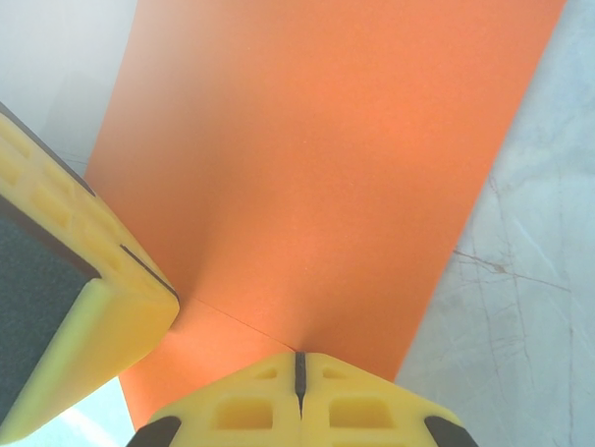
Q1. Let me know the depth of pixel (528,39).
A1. 3.2 inches.

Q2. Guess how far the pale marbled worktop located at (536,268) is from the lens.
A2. 3.2 inches.

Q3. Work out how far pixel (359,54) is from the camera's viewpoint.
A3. 3.5 inches.

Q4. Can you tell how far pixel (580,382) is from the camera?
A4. 3.2 inches.

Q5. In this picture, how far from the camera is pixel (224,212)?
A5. 3.8 inches.

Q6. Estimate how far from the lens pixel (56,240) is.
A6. 2.4 inches.

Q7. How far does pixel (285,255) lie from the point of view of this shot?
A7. 3.7 inches.

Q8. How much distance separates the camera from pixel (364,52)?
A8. 3.5 inches.

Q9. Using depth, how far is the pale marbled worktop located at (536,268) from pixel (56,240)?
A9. 3.6 inches.

